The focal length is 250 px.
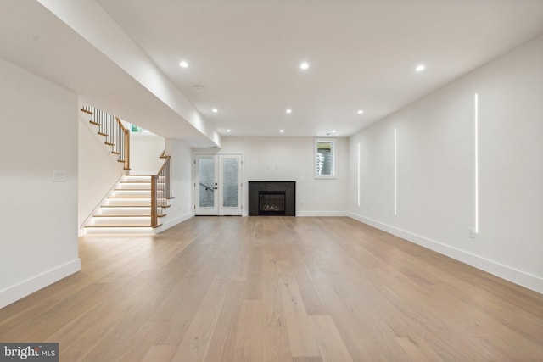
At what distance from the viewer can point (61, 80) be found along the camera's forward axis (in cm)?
274

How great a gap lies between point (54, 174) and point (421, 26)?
13.9 ft

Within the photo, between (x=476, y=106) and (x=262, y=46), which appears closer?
(x=262, y=46)

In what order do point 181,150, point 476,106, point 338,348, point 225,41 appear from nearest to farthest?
point 338,348 → point 225,41 → point 476,106 → point 181,150

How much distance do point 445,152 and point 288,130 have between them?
4.34 meters

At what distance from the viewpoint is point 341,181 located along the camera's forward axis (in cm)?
858

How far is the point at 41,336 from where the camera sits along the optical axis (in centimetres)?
174

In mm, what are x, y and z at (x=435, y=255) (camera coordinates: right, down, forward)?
(2532, 1151, 3816)

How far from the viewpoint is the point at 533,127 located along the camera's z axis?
8.69 feet

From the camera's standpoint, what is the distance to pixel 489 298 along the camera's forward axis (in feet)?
7.77

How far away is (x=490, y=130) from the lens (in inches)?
124

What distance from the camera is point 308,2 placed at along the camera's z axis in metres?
2.17

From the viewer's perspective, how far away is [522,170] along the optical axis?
2750 mm

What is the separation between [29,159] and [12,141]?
225mm

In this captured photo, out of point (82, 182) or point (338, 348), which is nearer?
point (338, 348)

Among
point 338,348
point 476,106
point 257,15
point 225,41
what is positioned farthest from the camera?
point 476,106

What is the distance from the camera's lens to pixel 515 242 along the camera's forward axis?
111 inches

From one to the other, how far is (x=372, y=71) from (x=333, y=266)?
9.02 ft

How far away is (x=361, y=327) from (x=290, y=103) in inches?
159

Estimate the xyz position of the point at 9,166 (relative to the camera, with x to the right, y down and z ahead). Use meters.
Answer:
(-2.48, -0.14, 2.35)

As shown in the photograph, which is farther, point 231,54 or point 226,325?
point 231,54

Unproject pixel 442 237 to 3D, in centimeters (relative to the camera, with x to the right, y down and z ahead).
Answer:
(272, 91, 394)

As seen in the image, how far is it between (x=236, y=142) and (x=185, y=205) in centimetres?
269
